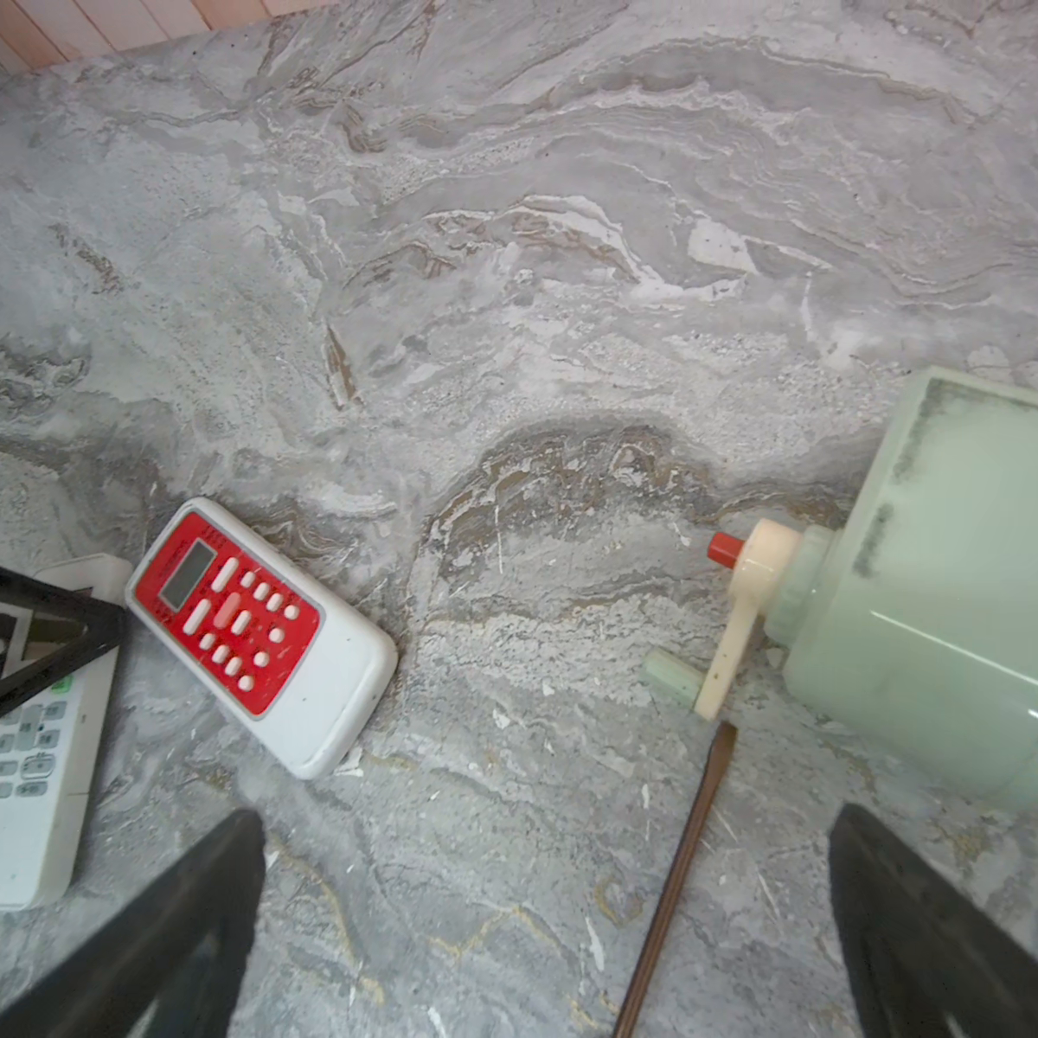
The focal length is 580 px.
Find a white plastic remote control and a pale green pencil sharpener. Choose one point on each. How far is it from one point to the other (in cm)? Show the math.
White plastic remote control: pixel (293, 661), depth ≈ 21.9 cm
Pale green pencil sharpener: pixel (957, 618), depth ≈ 12.8 cm
Difference across the image ≈ 18.8 cm
Depth difference = 21.9 − 12.8 = 9.1 cm
Straight-line distance = √(difference across the image² + depth difference²) = √(18.8² + 9.1²) = 20.9 cm
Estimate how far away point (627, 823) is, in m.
0.184
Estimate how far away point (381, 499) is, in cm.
25.4
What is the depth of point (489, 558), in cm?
22.9
